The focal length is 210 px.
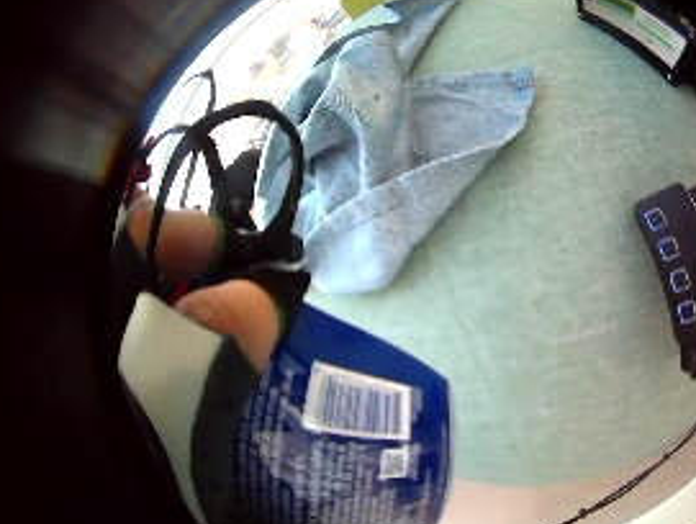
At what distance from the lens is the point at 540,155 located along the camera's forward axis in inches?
3.18

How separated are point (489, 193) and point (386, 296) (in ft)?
0.39

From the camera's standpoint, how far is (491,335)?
11.2cm

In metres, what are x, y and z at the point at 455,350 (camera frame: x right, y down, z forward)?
(0.077, 0.068, 0.134)

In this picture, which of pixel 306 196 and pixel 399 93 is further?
pixel 306 196

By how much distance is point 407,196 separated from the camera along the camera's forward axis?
0.12 m

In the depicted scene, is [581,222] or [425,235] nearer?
[581,222]

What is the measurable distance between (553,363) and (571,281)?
6.0cm

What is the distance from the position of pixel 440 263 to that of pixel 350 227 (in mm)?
70

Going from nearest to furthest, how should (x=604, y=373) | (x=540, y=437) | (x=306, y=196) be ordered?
1. (x=604, y=373)
2. (x=540, y=437)
3. (x=306, y=196)

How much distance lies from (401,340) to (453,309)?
0.06 metres

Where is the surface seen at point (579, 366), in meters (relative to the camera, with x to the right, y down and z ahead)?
(0.138, 0.070, 0.062)

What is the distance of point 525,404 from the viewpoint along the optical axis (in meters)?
0.09

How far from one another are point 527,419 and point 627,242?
0.508 feet

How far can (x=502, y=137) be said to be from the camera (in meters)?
0.09

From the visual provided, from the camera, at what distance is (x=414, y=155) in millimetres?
149

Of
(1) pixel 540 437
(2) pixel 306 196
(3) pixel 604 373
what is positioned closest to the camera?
(3) pixel 604 373

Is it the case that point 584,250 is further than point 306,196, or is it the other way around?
point 306,196

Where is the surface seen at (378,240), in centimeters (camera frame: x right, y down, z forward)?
(2.1, -1.5, 14.3)

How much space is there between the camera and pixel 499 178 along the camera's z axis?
0.10 meters

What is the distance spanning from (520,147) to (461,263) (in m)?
0.09

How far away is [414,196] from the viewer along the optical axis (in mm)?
119

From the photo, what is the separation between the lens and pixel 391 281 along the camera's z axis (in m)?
0.18
